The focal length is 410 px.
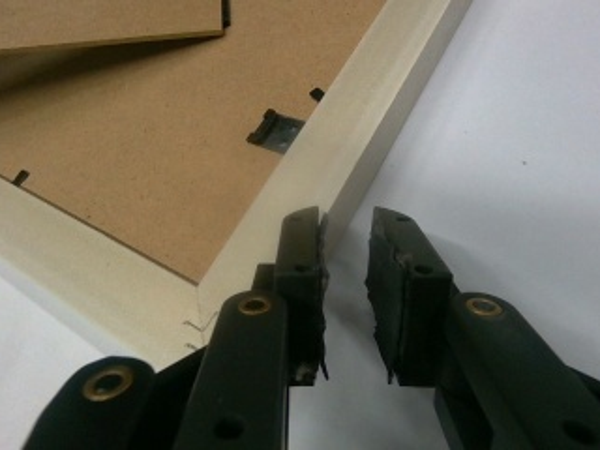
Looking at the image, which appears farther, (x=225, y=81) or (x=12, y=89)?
(x=12, y=89)

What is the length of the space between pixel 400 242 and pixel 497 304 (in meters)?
0.021

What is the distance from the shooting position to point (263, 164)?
0.125 meters

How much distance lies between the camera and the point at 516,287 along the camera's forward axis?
109 millimetres

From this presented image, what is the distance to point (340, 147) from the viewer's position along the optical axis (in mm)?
108

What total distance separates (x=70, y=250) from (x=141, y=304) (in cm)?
3.9

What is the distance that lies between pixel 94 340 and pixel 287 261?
0.226ft

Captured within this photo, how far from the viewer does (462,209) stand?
0.123m

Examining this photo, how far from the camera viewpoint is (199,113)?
15.1 centimetres

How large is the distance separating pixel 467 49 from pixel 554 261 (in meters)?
0.088

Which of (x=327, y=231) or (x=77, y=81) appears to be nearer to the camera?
(x=327, y=231)

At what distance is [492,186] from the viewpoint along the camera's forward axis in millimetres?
124

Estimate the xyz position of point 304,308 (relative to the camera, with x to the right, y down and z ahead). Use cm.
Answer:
(0.1, 1.5, 7.3)

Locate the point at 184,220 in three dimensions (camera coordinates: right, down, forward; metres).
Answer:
(-0.034, -0.001, 0.121)

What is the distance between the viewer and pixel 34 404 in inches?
5.06

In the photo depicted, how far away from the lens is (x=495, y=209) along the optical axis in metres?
0.120

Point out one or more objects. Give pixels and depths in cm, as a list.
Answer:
- small metal turn clip (274, 130): 13.0 cm
